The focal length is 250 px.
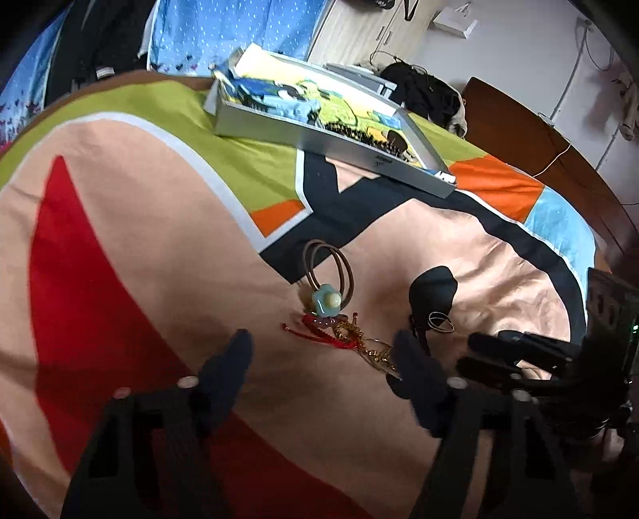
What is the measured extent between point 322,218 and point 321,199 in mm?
22

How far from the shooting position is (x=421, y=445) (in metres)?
0.113

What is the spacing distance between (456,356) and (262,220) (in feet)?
0.681

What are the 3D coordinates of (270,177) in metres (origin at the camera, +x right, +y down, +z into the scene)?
(-0.044, -0.081, 0.203)

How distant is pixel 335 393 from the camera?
0.133m

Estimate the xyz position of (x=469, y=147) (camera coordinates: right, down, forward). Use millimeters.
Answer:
(416, -341, 530)

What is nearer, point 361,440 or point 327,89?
point 361,440

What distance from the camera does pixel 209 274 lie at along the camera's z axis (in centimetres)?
15.8

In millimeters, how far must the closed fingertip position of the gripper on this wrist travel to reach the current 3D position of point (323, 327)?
41

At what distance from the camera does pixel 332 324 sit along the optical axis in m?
0.180

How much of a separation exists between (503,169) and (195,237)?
2.174ft

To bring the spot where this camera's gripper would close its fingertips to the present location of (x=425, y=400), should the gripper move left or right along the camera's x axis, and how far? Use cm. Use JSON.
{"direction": "right", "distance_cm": 3.8}

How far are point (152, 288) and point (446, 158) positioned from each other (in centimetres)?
53.6

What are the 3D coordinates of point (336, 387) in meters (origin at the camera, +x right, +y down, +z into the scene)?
(0.009, 0.071, 0.135)

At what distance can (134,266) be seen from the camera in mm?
128

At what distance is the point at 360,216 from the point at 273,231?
0.093 m

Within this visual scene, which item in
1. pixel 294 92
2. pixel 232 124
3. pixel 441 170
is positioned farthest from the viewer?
pixel 441 170

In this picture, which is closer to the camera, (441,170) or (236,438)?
(236,438)

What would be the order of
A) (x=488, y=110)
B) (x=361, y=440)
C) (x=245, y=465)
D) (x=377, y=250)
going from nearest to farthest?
(x=245, y=465), (x=361, y=440), (x=377, y=250), (x=488, y=110)

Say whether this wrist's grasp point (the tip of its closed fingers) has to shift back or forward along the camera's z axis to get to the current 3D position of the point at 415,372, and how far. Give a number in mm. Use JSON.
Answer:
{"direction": "back", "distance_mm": 45}

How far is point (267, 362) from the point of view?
0.453 ft

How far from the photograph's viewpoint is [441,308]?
0.246m

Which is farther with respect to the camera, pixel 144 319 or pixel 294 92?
pixel 294 92

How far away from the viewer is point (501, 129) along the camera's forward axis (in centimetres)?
78.3

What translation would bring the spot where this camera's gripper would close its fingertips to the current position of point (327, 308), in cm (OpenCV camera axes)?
(0.5, -0.8, 4.1)

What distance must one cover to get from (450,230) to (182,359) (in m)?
0.316

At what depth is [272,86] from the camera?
0.916 feet
